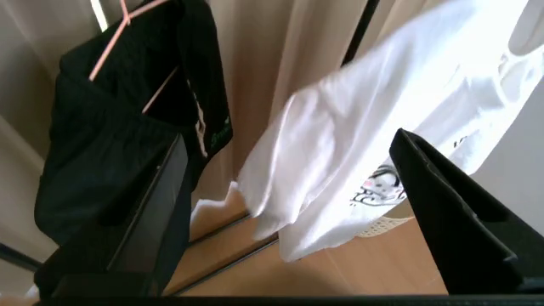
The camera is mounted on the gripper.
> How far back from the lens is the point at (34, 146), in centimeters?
Roughly 58.5 centimeters.
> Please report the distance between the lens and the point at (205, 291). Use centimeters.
Estimated at 114.0 centimeters.
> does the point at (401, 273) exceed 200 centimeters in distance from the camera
Nope
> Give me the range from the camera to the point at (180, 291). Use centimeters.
Depth: 110.1 centimeters.
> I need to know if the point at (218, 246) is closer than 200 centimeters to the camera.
Yep
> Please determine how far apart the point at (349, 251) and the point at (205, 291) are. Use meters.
Somewhere around 0.693 meters.
